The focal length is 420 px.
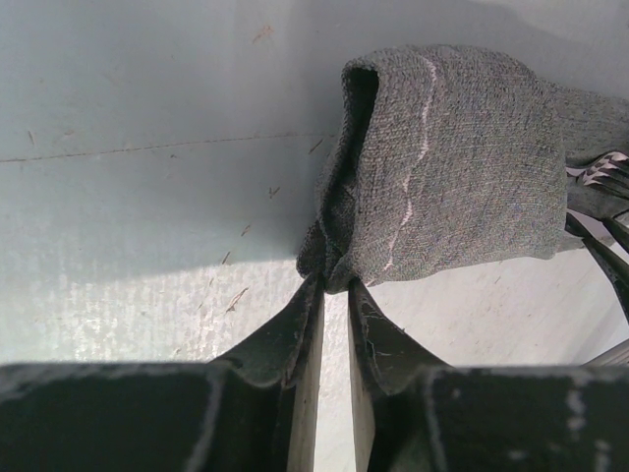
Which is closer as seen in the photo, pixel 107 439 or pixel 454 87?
pixel 107 439

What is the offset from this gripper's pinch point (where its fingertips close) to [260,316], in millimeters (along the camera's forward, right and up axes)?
(14, -28, -12)

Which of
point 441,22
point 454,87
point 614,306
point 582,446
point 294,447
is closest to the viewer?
point 582,446

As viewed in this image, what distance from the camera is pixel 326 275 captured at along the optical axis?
0.14m

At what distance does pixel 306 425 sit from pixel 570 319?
1.299 feet

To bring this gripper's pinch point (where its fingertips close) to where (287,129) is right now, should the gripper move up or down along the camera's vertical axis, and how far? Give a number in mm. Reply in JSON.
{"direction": "up", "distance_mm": 50}

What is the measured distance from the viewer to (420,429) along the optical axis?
0.04m

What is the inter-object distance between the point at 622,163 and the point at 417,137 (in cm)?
15.0

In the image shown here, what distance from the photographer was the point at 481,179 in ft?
0.43

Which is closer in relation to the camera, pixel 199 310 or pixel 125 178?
pixel 125 178

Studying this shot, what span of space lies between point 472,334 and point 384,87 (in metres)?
0.23

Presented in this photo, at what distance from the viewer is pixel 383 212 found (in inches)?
4.58

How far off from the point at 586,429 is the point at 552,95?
140 millimetres

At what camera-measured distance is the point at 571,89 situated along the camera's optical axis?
148 mm

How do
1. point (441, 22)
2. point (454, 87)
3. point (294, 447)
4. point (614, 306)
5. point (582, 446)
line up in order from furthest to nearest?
point (614, 306), point (441, 22), point (454, 87), point (294, 447), point (582, 446)

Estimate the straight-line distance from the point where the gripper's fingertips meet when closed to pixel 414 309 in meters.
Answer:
0.09

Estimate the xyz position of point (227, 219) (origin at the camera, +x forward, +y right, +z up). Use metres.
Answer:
(0.132, -0.027, 0.005)

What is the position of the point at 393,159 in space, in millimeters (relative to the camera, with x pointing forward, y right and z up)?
(109, 21, 20)

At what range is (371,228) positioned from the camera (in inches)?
4.63

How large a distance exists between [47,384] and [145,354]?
120 millimetres

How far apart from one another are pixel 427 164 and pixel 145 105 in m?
0.07

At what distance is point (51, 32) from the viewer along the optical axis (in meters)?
0.09

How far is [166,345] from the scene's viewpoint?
0.15 metres

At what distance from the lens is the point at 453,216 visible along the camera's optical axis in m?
0.14

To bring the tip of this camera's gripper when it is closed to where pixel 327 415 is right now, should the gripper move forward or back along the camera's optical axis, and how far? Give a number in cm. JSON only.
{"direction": "forward", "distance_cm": 8.6}

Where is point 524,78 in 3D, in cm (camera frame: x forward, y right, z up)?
(12.4, 6.4, 4.8)

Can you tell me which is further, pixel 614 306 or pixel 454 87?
pixel 614 306
